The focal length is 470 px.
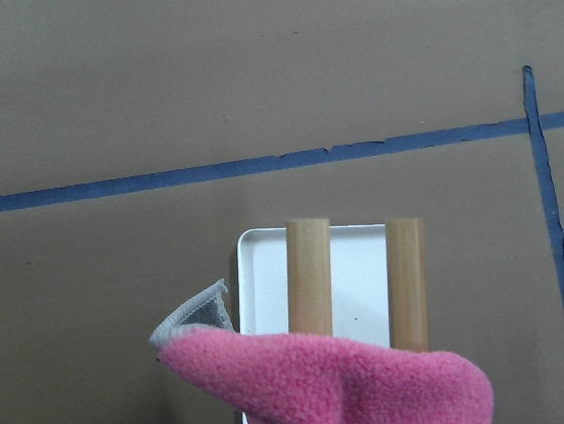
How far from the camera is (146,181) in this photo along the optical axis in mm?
299

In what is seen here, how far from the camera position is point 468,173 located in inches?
11.80

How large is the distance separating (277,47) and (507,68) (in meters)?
0.150

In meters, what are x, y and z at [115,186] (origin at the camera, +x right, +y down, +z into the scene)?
(-0.104, -0.016, 0.298)

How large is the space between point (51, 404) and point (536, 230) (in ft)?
1.043

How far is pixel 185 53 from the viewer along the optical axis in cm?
30.5

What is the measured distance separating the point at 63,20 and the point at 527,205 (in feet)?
1.047

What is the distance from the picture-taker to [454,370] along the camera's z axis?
0.135 m

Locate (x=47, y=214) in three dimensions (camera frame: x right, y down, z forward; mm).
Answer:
(-146, 2, 297)

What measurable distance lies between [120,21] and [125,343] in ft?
0.668

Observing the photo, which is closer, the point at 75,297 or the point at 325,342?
the point at 325,342

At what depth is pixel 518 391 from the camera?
11.37 inches

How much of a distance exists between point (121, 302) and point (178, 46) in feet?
0.542

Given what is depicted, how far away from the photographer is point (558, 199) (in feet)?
0.980

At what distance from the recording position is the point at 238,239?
0.296 meters

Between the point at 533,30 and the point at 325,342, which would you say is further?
the point at 533,30

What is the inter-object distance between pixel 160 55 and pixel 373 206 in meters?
0.166

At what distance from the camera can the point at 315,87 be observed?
0.304 meters

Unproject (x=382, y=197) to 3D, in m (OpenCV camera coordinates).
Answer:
(0.063, -0.009, 0.298)

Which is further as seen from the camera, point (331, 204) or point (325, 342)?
point (331, 204)

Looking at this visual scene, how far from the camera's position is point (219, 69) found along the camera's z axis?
30.4cm
